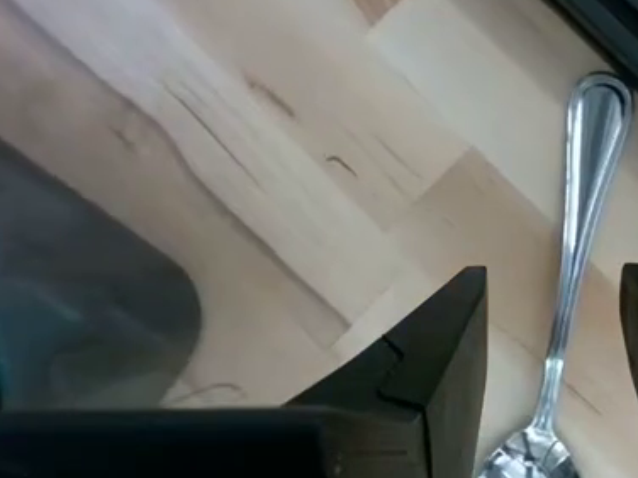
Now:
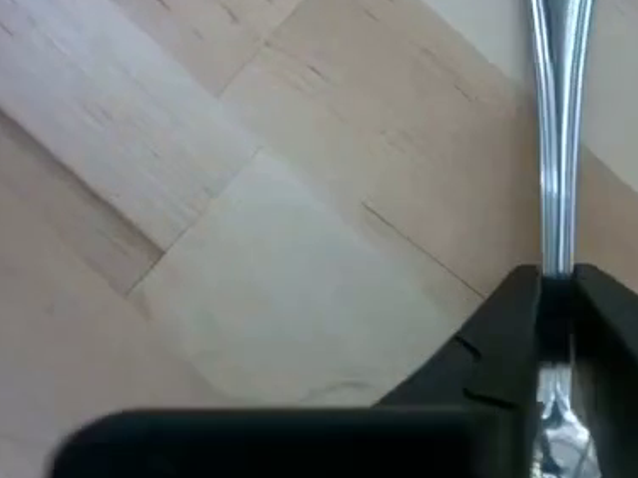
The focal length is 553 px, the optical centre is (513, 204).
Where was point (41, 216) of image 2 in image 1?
[278, 299]
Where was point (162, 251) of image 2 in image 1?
[349, 325]
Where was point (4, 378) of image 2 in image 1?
[254, 395]
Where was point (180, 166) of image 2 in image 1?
[362, 274]
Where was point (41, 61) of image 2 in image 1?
[280, 207]
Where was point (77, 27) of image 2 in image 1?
[302, 188]
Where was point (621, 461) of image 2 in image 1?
on the gripper
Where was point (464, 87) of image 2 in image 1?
[533, 235]
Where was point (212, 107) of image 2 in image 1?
[383, 240]
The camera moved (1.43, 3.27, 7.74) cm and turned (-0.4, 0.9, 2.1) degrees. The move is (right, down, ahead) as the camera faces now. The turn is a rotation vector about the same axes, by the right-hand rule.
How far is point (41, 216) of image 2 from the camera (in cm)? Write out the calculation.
Match in image 1: (278, 299)
Lens distortion: too large to triangulate
Estimated depth ≈ 11.4 cm
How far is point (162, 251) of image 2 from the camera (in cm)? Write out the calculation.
Match in image 1: (349, 325)
Lens distortion: small
Corrected for the turn = (349, 325) rotated by (0.4, -0.9, -2.1) degrees = (344, 328)
Shift in x = 344 - 162 = 182 px
Pixels from centre = 344 - 513 = -169 px
Depth = (focal length * move right - pixels from centre * move ahead) / shift = (553 * 1.43 - (-169) * 7.74) / 182 = (790.79 - (-1308.06)) / 182 = 2098.85 / 182 = 11.5 cm
